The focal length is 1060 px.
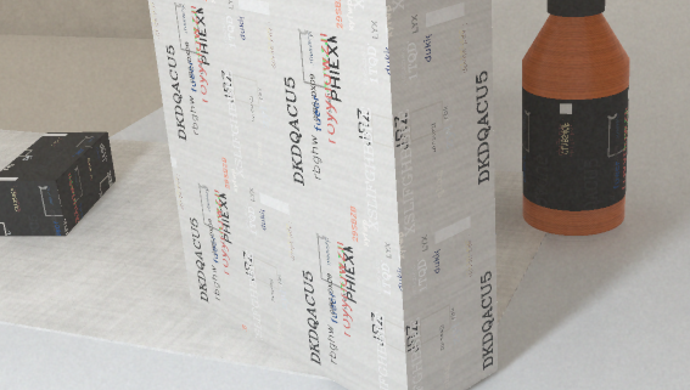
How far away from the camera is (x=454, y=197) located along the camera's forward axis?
0.418 meters

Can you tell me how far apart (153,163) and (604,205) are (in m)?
0.318

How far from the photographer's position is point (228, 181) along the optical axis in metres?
0.482

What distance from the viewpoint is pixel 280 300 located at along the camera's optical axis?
1.575 ft

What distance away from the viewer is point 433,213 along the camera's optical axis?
16.20 inches

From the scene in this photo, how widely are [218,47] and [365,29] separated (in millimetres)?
97

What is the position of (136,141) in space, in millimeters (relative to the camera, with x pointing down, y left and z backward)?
(-40, 154, -784)

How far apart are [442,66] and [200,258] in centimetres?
18.7

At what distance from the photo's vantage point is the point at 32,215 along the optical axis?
0.631 metres

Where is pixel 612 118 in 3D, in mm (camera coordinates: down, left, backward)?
(-41, -142, -564)

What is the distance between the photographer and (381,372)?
1.437 feet

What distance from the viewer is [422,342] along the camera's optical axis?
0.427 m

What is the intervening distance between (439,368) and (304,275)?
0.231 ft

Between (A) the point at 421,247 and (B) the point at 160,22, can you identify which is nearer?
(A) the point at 421,247

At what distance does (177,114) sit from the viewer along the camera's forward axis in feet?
1.634
